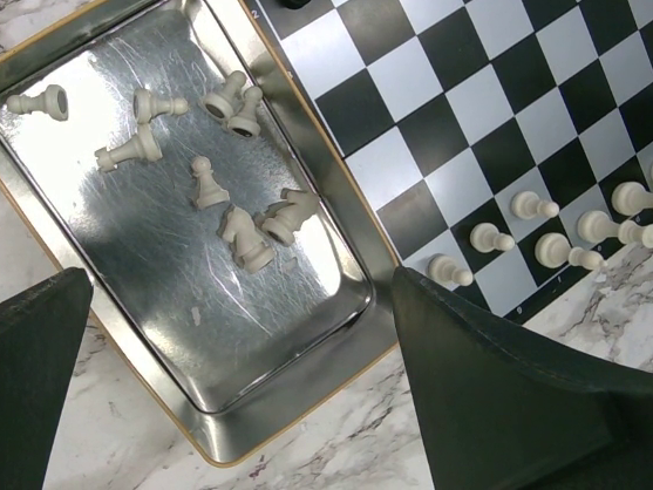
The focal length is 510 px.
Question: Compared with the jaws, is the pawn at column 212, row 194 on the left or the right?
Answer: left

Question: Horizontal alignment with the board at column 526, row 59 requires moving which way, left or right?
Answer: right

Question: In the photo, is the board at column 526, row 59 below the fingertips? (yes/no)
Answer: no

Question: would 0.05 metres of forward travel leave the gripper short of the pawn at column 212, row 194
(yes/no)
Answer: yes

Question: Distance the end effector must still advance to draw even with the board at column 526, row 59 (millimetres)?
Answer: 153 millimetres

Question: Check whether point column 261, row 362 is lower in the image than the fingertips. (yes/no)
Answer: yes

